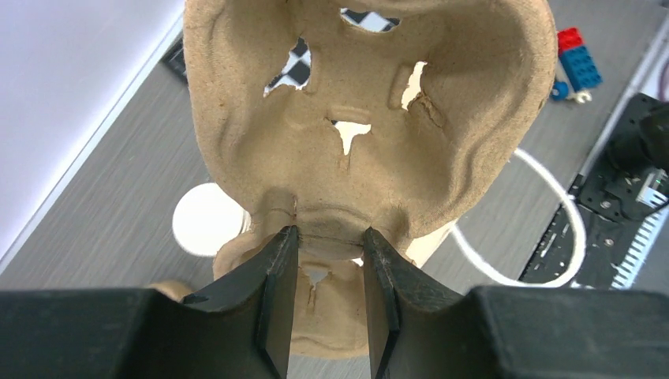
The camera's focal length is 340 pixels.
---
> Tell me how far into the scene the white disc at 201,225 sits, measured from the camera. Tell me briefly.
About 41.7 cm from the camera.
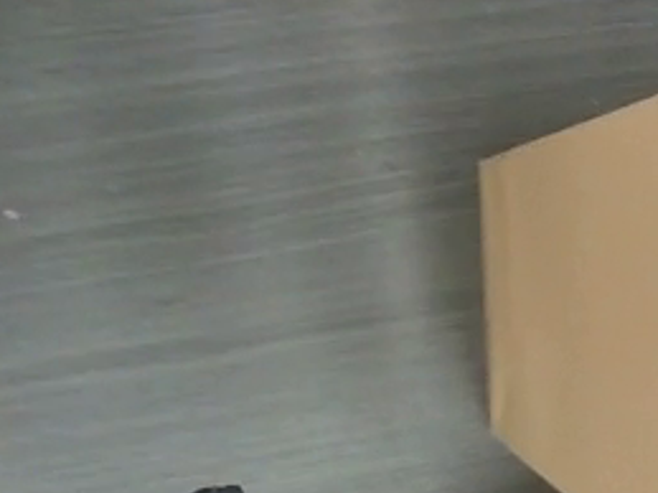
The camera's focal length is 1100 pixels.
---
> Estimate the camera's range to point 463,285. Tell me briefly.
Close to 44.3 cm.
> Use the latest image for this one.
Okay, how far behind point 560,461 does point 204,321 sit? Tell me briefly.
That's about 11.6 cm.
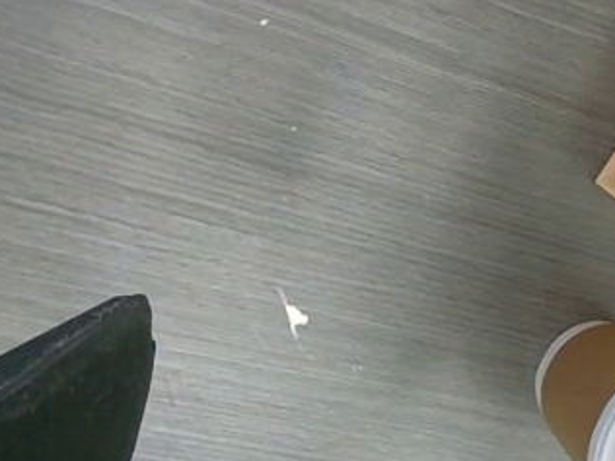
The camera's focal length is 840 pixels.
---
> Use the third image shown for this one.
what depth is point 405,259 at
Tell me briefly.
About 38.3 cm from the camera.
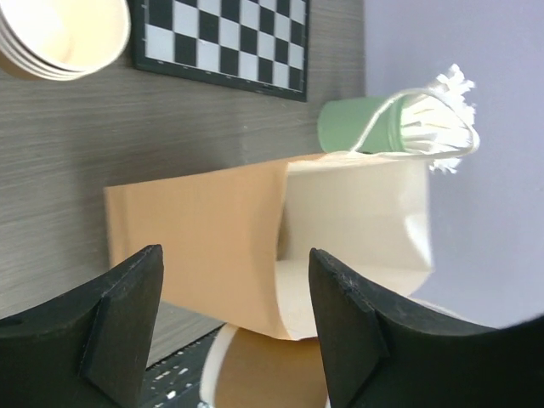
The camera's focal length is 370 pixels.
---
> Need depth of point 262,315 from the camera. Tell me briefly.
Point 262,315 sits about 23.6 cm away.
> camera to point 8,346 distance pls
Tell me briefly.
4.6 cm from the camera.
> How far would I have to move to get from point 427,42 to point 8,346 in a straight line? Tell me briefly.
approx 84.4 cm
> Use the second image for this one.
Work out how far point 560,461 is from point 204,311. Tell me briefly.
They're about 16.7 cm apart.
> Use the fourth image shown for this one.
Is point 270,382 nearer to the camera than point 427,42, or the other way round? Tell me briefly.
Should be point 270,382.
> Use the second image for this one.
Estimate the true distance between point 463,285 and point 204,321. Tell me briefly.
Around 10.2 cm.
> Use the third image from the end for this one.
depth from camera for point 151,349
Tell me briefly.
Roughly 43.5 cm.
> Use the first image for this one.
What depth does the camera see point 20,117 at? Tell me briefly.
About 48.9 cm.
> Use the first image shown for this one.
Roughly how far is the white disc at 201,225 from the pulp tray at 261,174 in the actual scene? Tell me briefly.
I get 31.4 cm.
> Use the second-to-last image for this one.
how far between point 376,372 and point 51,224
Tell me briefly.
15.6 cm or so.
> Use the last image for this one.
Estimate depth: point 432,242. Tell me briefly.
Maybe 84.4 cm.
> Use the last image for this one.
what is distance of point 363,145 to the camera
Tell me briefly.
Roughly 65.5 cm.
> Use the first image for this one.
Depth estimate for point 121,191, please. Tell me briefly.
Around 57.6 cm.
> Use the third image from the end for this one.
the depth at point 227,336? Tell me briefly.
43.7 cm or so.
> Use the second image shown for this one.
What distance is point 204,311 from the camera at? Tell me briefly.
43.7 cm or so.
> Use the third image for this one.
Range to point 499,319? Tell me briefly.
39.7 cm, roughly.
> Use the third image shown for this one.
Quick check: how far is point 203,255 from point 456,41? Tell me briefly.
My estimate is 14.5 cm.
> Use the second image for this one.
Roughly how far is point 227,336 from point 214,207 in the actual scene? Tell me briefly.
Around 4.9 cm, point to point.
